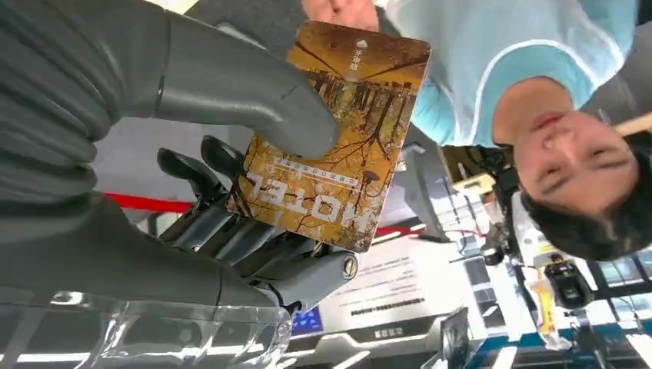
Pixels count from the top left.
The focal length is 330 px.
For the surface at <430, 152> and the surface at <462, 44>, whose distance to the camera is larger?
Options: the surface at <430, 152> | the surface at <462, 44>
the surface at <430, 152>
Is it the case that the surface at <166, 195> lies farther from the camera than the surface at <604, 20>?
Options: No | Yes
Yes
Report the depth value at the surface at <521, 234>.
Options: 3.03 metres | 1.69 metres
1.69 metres
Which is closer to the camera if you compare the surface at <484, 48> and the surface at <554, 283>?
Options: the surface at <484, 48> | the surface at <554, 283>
the surface at <484, 48>
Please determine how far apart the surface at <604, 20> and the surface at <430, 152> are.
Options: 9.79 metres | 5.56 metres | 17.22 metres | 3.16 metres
3.16 metres
